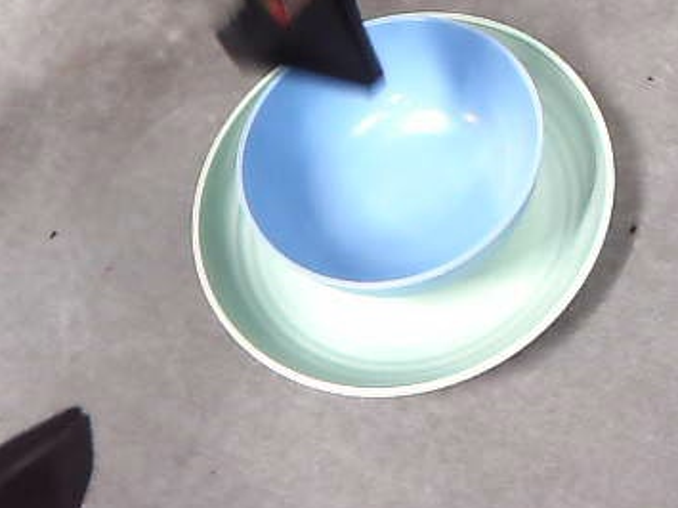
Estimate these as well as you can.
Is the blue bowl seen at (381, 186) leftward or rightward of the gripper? left
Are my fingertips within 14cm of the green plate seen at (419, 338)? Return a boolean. false
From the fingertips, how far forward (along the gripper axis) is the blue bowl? about 30.1cm
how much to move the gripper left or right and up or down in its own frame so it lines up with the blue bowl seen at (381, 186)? 1.3cm left, 6.4cm down
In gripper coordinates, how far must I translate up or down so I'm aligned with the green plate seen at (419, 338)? 11.7cm down
